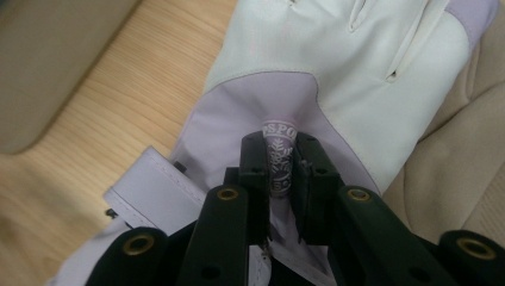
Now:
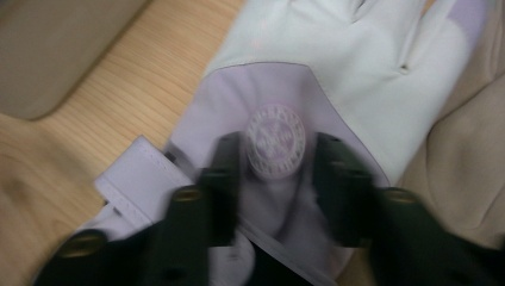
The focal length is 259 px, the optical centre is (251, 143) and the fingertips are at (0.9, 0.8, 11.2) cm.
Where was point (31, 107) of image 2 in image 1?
[15, 140]
